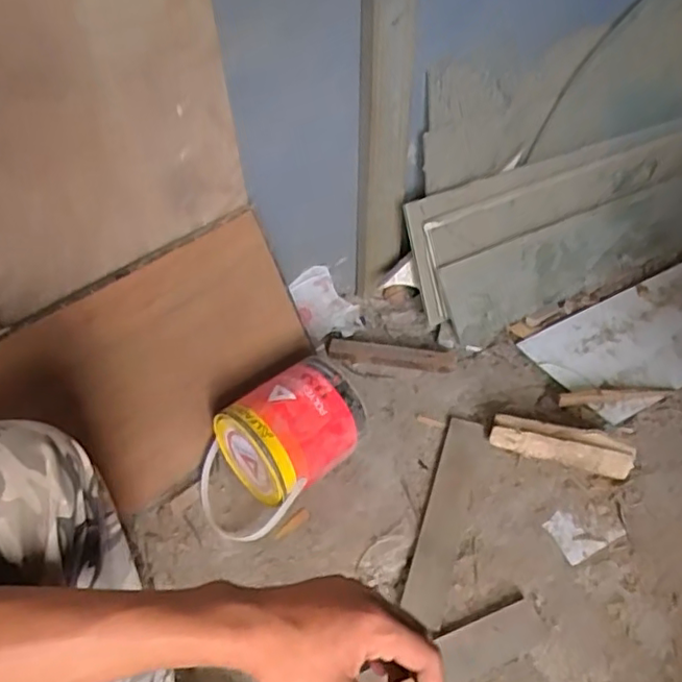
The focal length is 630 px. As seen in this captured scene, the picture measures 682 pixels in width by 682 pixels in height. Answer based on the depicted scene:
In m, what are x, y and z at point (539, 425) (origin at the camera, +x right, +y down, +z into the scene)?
(0.295, 0.126, 0.934)

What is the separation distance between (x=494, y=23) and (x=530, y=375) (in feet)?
2.04

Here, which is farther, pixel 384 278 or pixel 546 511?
pixel 384 278

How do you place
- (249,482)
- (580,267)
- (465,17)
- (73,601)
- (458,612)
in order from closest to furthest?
(73,601), (458,612), (249,482), (465,17), (580,267)

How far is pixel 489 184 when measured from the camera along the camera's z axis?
3.752 ft

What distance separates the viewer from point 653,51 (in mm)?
1263

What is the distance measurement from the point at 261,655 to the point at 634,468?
0.73 m

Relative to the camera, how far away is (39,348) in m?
0.76

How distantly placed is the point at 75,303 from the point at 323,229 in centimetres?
83.8

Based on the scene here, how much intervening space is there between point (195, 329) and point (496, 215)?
1.974 ft

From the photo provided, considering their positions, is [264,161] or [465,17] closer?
[465,17]

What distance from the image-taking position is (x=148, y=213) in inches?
31.99

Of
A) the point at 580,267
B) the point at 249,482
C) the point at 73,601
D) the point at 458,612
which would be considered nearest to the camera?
the point at 73,601

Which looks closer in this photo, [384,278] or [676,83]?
[384,278]

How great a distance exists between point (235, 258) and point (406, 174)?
377 millimetres

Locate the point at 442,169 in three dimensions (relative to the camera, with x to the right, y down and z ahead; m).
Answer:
(0.181, -0.306, 1.120)

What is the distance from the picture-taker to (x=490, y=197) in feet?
3.76

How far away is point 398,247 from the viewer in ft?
3.76

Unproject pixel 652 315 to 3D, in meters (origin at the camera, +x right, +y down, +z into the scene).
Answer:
(0.584, -0.048, 1.179)

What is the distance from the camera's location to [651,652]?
0.74m

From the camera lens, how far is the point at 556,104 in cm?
121.7

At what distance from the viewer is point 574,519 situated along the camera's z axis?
2.841 feet

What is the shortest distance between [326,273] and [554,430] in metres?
0.47
